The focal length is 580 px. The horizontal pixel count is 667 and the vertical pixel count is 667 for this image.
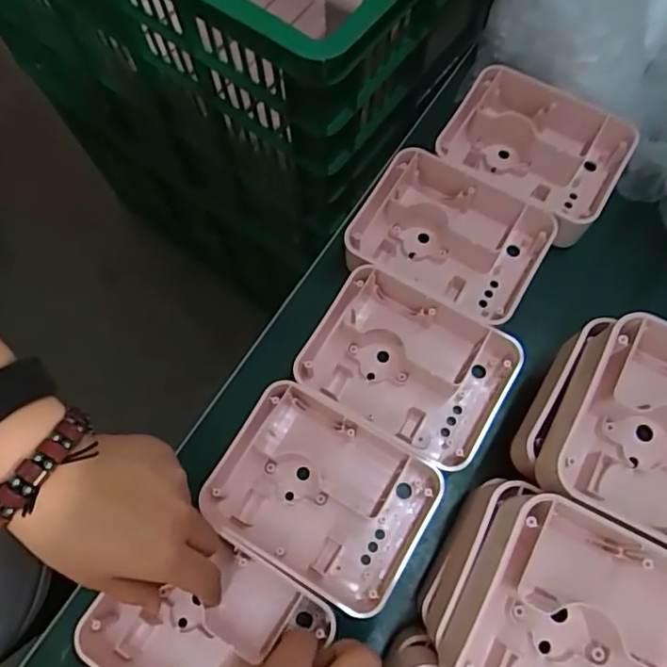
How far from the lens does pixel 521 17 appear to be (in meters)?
0.431

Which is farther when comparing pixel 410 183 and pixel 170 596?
pixel 410 183

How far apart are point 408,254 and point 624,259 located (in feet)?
0.672

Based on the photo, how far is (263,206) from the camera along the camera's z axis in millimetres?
749

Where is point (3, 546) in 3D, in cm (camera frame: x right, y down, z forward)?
(-21.2, 13.7, 37.1)

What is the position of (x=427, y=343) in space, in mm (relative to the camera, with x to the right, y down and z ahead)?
(68, 7, 419)

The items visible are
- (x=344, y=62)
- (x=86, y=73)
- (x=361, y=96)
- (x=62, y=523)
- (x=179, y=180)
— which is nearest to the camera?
(x=62, y=523)

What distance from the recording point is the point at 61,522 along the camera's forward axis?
275mm

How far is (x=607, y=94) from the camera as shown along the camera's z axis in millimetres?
448

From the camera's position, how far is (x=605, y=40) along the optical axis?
0.412 meters

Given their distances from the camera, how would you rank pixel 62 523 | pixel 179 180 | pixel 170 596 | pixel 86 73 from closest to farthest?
pixel 62 523, pixel 170 596, pixel 86 73, pixel 179 180

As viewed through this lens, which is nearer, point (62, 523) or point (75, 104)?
point (62, 523)

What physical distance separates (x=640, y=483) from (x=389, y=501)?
15.0 cm

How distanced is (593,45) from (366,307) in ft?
0.818

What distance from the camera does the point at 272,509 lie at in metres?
0.379

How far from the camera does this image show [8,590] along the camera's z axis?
1.258 ft

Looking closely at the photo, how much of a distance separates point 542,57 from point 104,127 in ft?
2.204

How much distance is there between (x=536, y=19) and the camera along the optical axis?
1.408 ft

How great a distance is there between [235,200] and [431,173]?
40.8 cm

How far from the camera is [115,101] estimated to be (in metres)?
0.767

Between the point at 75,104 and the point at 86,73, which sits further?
the point at 75,104

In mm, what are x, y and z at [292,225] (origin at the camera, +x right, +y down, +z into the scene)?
(-53, -140, 745)

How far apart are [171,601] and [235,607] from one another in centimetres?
4.1
